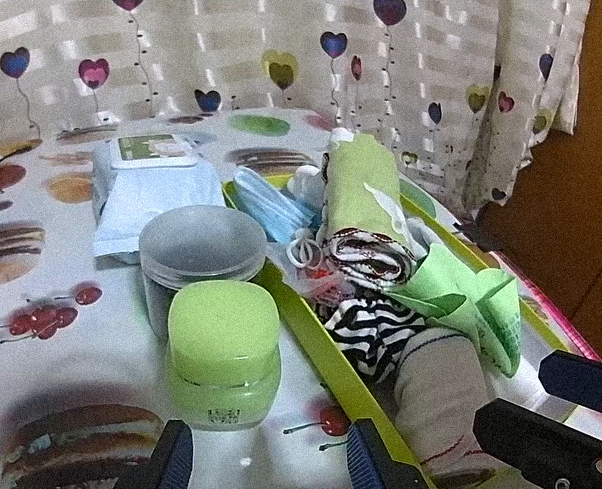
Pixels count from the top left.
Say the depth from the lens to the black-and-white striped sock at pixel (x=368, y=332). 20.4 cm
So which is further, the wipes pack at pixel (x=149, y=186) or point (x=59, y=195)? point (x=59, y=195)
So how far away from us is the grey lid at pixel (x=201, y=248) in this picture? 20.8 cm
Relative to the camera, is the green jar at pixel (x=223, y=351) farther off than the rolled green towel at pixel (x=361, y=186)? no
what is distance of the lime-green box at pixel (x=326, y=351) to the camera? 20.3 cm
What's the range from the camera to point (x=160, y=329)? 21.7 cm
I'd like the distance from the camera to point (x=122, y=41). 52.8 cm
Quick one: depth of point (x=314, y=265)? 22.5 cm
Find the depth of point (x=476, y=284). 22.4 cm
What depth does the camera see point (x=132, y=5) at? 51.1 cm
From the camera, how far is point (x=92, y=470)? 14.9 cm
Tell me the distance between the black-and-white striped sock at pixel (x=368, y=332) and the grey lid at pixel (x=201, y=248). 9.7 cm
